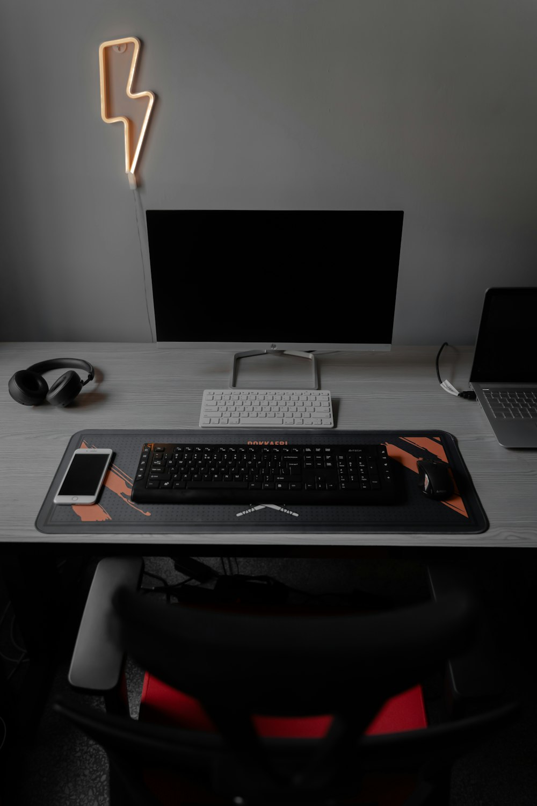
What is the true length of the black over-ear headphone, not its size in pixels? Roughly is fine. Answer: Approx. 0.2 m
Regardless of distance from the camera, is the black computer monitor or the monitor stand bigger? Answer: The black computer monitor
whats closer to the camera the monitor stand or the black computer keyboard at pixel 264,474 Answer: The black computer keyboard
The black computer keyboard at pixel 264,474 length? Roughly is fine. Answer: Approx. 0.5 m
